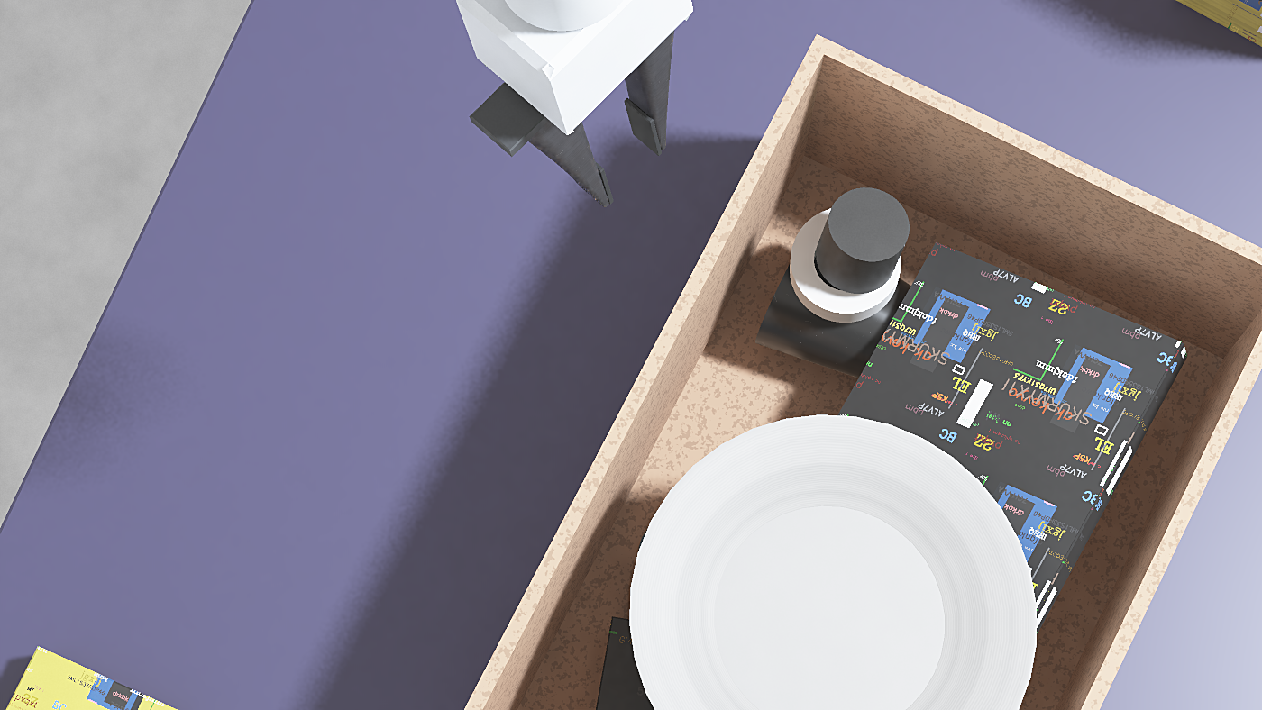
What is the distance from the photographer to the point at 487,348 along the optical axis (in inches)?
67.17

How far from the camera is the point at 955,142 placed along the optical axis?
1.592m

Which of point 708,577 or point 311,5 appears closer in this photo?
point 708,577

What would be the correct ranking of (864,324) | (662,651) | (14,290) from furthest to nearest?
(14,290)
(864,324)
(662,651)

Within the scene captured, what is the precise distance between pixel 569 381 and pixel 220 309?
0.188 m

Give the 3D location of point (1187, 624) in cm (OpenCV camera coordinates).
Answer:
(28.7, 13.9, 167.4)

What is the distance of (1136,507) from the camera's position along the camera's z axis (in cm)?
168.5

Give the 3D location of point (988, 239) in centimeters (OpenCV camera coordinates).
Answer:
(18.8, -6.1, 170.8)

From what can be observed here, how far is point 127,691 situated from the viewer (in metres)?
1.636

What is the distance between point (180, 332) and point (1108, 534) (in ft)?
1.625

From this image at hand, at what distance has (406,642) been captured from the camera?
65.73 inches

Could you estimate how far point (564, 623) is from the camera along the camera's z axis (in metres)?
1.669

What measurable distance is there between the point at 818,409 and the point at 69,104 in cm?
99.8

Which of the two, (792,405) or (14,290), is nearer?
(792,405)

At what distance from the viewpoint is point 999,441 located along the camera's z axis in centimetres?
159.3

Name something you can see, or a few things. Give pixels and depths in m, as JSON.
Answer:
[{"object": "cylinder", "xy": [862, 241], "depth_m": 1.580}]

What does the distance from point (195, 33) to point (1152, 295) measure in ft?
3.529

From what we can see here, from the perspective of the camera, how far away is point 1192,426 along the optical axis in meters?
1.684
